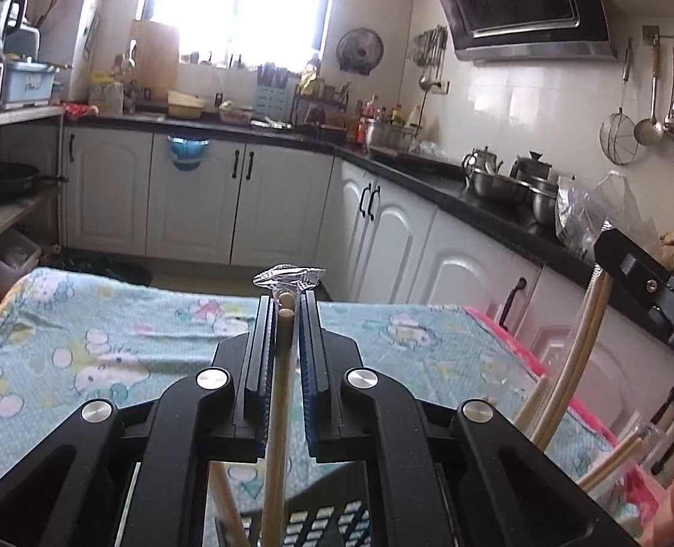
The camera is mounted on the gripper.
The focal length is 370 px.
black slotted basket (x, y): (318, 529)
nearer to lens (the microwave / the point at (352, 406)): no microwave visible
